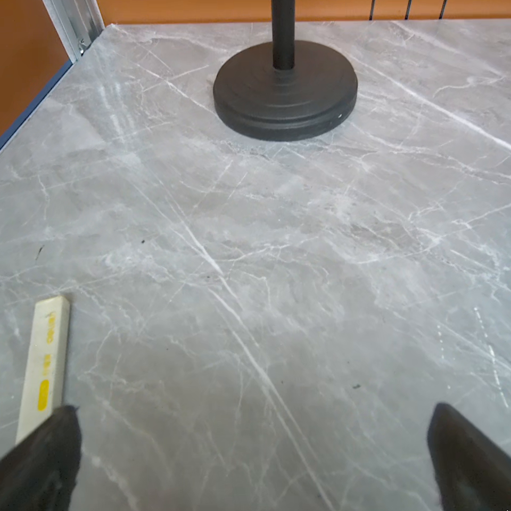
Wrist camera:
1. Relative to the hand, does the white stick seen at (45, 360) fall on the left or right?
Left.
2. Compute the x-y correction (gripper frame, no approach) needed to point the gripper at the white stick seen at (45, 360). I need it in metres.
Move the gripper 0.093 metres left and 0.037 metres down.
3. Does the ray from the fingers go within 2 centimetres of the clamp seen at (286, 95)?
no
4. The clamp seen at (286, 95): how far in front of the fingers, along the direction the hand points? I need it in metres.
Something like 0.201 metres.
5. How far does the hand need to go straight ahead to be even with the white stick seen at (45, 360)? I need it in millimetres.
58 millimetres forward.
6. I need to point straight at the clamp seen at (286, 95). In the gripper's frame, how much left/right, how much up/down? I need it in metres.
Aligning the claw with the clamp seen at (286, 95) in the end effector's frame takes 0.025 metres right and 0.048 metres up.
